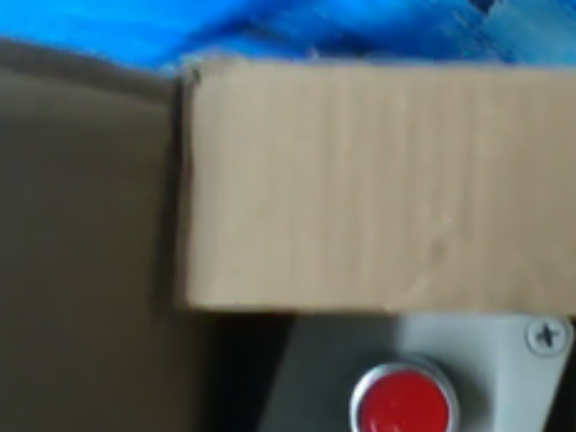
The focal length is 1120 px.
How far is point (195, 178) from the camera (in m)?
0.257
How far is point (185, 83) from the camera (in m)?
0.258
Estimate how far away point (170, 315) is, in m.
0.262
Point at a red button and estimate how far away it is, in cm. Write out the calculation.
Position in the image: (402, 415)
Opposite edges: (360, 431), (448, 402)
Size in the image = √((448 − 360)² + (431 − 402)²) = 93 px
Actual size ≈ 2.4 cm
Depth = focal length × actual size ÷ size in the image = 1120 × 2.4 ÷ 93 = 28.9 cm
